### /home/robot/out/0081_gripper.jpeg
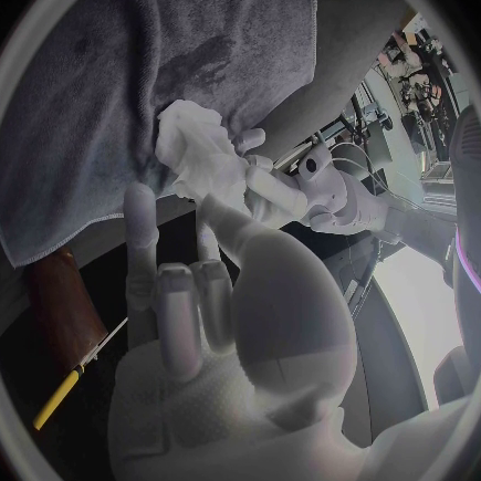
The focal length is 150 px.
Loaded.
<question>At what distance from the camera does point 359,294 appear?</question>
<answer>Approximately 23.5 in.</answer>
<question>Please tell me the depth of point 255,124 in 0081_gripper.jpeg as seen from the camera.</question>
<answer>Approximately 8.8 in.</answer>
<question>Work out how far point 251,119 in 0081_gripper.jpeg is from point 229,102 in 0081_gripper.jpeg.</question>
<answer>Approximately 2.8 in.</answer>
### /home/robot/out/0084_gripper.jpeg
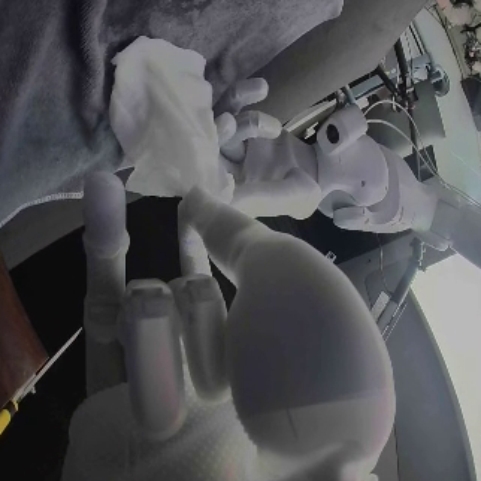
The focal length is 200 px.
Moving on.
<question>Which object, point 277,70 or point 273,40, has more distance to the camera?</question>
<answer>Point 277,70.</answer>
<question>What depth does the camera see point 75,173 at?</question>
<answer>Approximately 6.0 in.</answer>
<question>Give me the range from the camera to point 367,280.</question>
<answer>Approximately 84.7 in.</answer>
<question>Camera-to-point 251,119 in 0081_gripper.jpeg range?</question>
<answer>Approximately 8.1 in.</answer>
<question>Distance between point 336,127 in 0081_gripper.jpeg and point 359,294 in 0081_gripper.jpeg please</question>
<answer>Approximately 39.7 in.</answer>
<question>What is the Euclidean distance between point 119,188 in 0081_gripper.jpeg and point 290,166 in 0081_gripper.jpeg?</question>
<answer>Approximately 75.6 in.</answer>
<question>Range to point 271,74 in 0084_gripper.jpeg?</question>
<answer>Approximately 9.9 in.</answer>
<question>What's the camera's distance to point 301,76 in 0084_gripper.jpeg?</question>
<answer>Approximately 12.2 in.</answer>
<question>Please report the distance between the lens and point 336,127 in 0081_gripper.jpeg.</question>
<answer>Approximately 36.2 in.</answer>
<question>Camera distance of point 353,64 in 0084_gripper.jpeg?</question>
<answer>Approximately 13.6 in.</answer>
